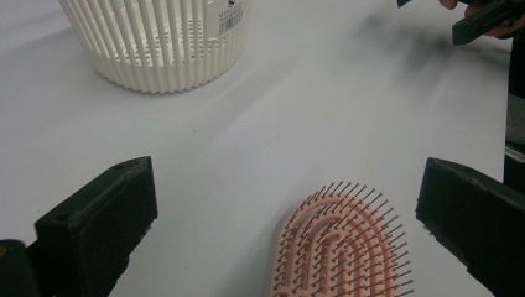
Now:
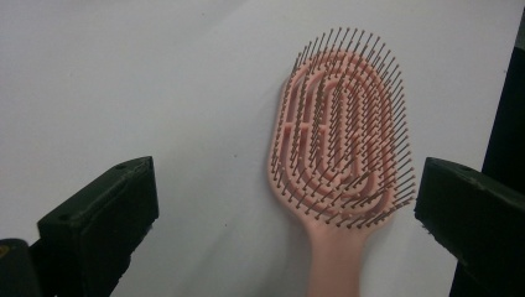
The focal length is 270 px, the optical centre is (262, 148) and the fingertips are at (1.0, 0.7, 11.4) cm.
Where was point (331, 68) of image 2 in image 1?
[330, 217]
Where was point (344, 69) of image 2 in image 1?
[345, 219]
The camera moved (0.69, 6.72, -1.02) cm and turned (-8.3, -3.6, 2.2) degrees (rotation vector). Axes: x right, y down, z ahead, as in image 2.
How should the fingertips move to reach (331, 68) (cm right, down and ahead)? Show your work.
Same point in image 1: (330, 217)
Lens distortion: small
With the camera's turn undone = (330, 217) rotated by (8.3, 3.6, -2.2) degrees = (348, 174)
Shift in y = 174 - 68 = 106 px
Pixels from centre = 174 - 148 = 26 px
Depth = (focal length * move down - pixels from centre * move ahead) / shift = (270 * 6.72 - 26 * (-1.02)) / 106 = (1814.4 - (-26.52)) / 106 = 1840.92 / 106 = 17.4 cm
Right of the camera = (x - centre x) * depth / focal length = (331 - 262) * 17.4 / 270 = 4.4 cm
Down from the camera = (y - centre y) * depth / focal length = (68 - 148) * 17.4 / 270 = -5.2 cm
Offset = (right, down, depth) - fingertips = (4.4, -5.2, 17.4) - (1.0, 0.7, 11.4) = (3.4, -5.9, 6.0) cm
If I closed now, would that point be between the fingertips? no
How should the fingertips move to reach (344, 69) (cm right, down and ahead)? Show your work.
Same point in image 1: (345, 219)
Lens distortion: small
With the camera's turn undone = (345, 219) rotated by (8.3, 3.6, -2.2) degrees = (363, 176)
Shift in y = 176 - 69 = 107 px
Pixels from centre = 176 - 148 = 28 px
Depth = (focal length * move down - pixels from centre * move ahead) / shift = (270 * 6.72 - 28 * (-1.02)) / 107 = (1814.4 - (-28.56)) / 107 = 1842.96 / 107 = 17.2 cm
Right of the camera = (x - centre x) * depth / focal length = (344 - 262) * 17.2 / 270 = 5.2 cm
Down from the camera = (y - centre y) * depth / focal length = (69 - 148) * 17.2 / 270 = -5.0 cm
Offset = (right, down, depth) - fingertips = (5.2, -5.0, 17.2) - (1.0, 0.7, 11.4) = (4.2, -5.7, 5.8) cm
If I closed now, would that point be between the fingertips? no
